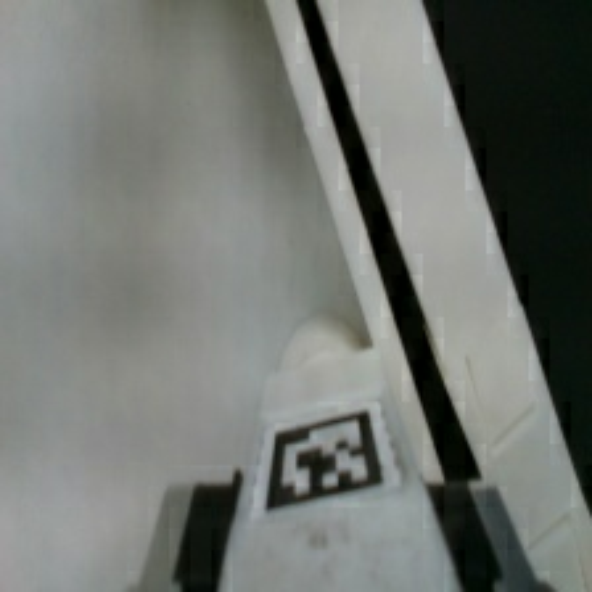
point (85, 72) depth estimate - 12.9 cm.
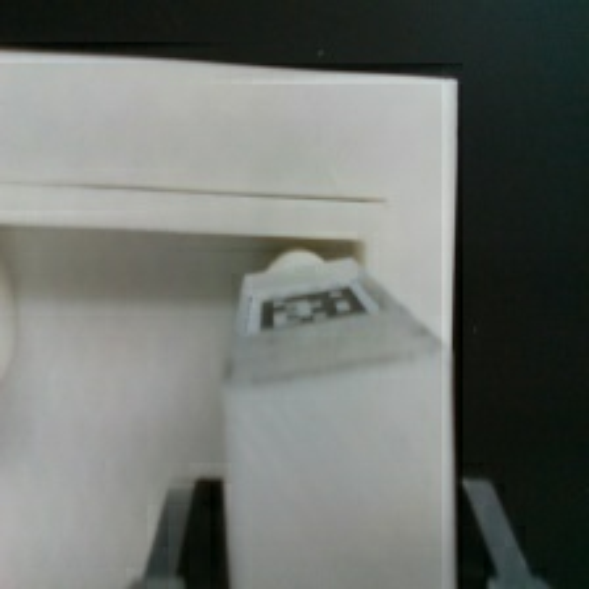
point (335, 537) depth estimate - 6.2 cm.
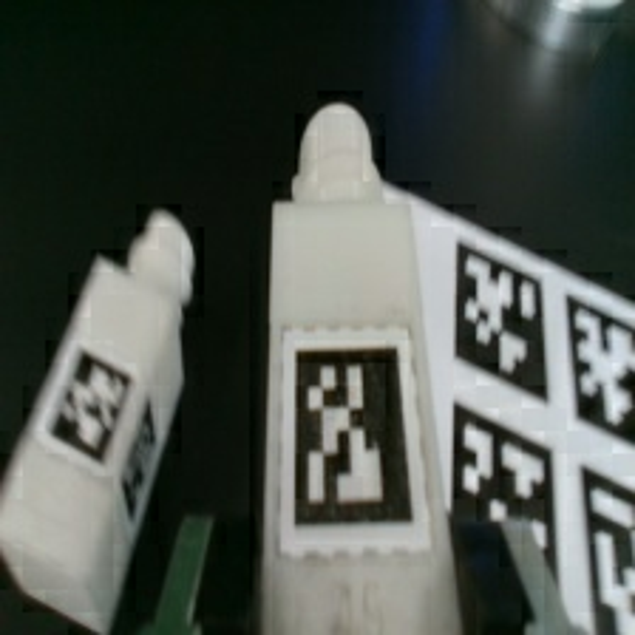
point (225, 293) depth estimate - 21.2 cm.
